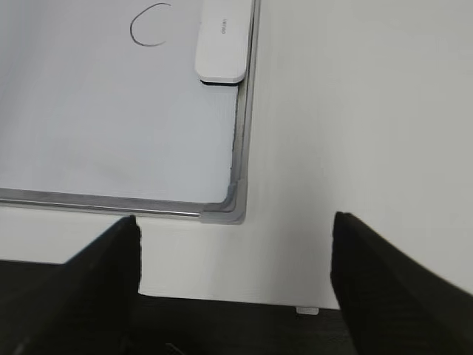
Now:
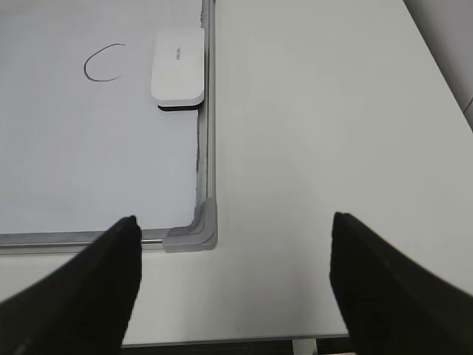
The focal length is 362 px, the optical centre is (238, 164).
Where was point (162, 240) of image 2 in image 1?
[198, 214]
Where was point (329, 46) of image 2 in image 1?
[376, 24]
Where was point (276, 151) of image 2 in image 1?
[307, 137]
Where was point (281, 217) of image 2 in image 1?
[305, 203]
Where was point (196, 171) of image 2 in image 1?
[232, 150]
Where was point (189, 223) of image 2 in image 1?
[222, 200]
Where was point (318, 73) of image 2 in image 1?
[361, 55]
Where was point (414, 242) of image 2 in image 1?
[422, 241]
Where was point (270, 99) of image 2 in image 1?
[309, 80]
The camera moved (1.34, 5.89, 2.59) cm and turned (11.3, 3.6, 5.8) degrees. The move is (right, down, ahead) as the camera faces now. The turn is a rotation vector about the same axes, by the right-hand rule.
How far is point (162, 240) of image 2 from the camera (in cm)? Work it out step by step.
In image 1: (198, 214)
Lens distortion: small
Without the rotation = (198, 214) rotated by (-11.3, -3.6, -5.8) degrees = (182, 296)
Shift in y = 296 - 240 = 56 px
Pixels from centre = 296 - 164 = 132 px
Depth = (focal length * move down - pixels from centre * move ahead) / shift = (362 * 5.89 - 132 * 2.59) / 56 = (2132.18 - 341.88) / 56 = 1790.3 / 56 = 32.0 cm
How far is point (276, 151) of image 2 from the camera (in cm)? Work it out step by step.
In image 1: (307, 137)
Lens distortion: small
Without the rotation = (307, 137) rotated by (-11.3, -3.6, -5.8) degrees = (284, 203)
Shift in y = 203 - 151 = 52 px
Pixels from centre = 203 - 164 = 39 px
Depth = (focal length * move down - pixels from centre * move ahead) / shift = (362 * 5.89 - 39 * 2.59) / 52 = (2132.18 - 101.01) / 52 = 2031.17 / 52 = 39.1 cm
